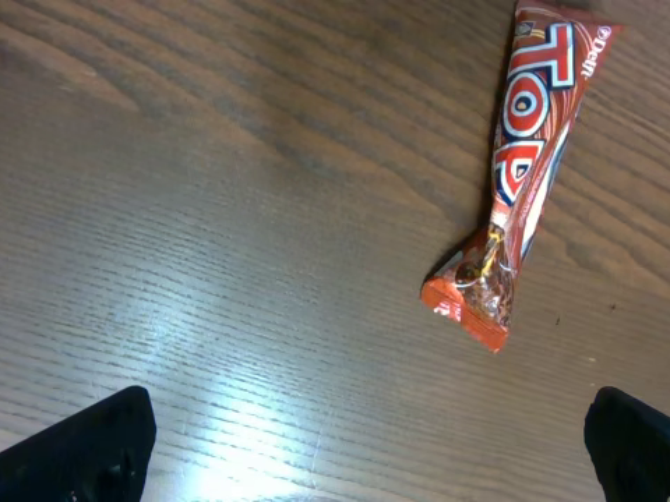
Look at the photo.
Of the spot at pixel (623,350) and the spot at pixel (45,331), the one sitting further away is the spot at pixel (623,350).
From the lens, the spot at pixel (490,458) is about 11 inches away.
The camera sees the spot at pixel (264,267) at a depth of 10 inches.
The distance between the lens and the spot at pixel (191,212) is 9 inches.
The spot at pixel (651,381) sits 11 inches from the camera.
